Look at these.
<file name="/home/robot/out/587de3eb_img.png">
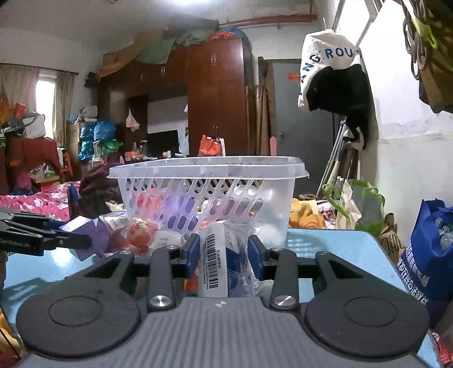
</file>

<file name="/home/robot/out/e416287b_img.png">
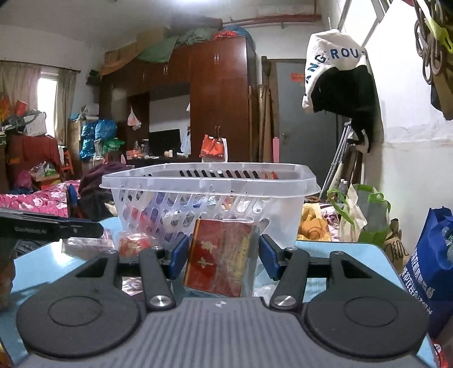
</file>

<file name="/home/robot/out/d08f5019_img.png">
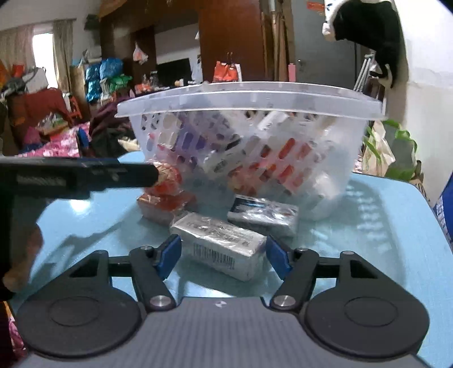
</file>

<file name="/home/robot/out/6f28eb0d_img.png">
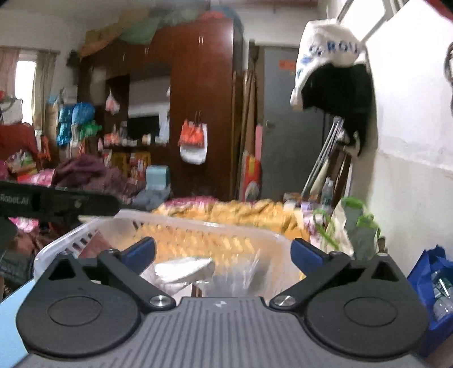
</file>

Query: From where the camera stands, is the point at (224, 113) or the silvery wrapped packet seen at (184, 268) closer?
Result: the silvery wrapped packet seen at (184, 268)
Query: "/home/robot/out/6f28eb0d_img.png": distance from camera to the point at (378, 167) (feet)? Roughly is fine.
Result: 3 feet
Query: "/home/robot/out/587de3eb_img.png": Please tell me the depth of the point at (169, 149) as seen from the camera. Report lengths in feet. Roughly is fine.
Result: 10 feet
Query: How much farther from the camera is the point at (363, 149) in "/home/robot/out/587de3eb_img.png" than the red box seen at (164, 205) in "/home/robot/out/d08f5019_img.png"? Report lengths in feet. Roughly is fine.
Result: 3 feet
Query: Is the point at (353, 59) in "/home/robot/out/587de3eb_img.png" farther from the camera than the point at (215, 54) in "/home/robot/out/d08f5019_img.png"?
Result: nope
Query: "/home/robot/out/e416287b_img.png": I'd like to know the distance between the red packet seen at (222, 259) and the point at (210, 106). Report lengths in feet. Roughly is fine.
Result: 9 feet
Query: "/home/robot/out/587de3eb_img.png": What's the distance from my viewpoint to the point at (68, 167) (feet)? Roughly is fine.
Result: 10 feet
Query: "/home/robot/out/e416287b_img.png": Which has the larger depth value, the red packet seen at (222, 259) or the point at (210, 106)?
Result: the point at (210, 106)
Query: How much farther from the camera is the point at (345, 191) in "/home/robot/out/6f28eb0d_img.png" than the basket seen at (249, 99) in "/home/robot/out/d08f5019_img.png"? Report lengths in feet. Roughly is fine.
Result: 4 feet
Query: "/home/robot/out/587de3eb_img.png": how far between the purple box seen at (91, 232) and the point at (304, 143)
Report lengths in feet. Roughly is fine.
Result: 9 feet
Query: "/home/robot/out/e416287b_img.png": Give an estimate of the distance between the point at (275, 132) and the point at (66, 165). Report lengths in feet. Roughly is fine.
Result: 11 feet
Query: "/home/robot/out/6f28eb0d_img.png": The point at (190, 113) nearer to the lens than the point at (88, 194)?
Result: nope
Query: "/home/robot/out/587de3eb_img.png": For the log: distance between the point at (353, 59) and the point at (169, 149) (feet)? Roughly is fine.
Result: 9 feet
